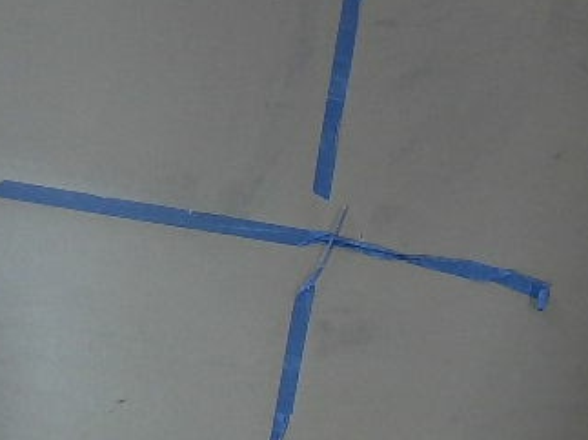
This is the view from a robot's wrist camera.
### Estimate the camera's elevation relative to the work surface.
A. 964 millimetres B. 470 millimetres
B.

